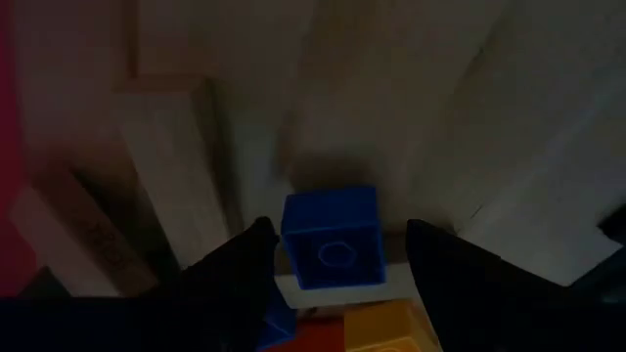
Quick one: depth of the surface at (30,126)? Round it.
Answer:
Approx. 0.11 m
How far from the camera would you say the small blue brick near (331,243) is? Round it.
Answer:
Approx. 0.11 m
Of the two, the surface at (361,302) and the surface at (275,115), which is closest to the camera?
Answer:
The surface at (275,115)
